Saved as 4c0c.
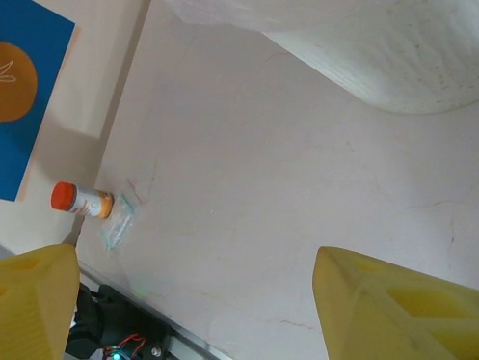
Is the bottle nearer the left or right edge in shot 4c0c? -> left
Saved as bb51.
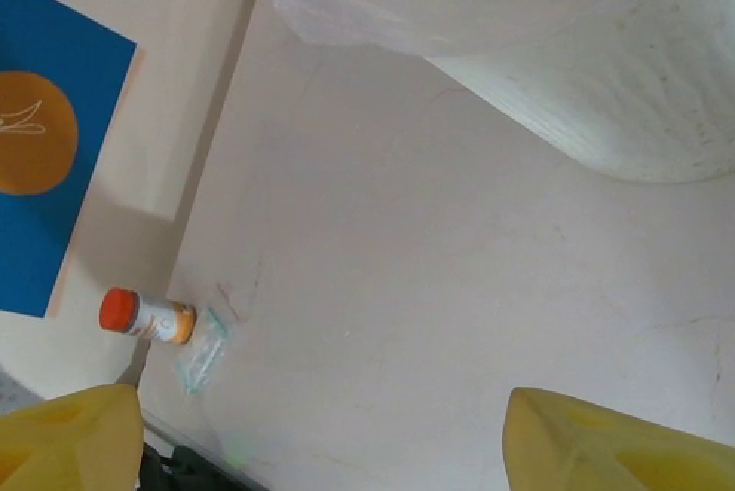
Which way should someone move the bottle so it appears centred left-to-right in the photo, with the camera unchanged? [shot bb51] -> right
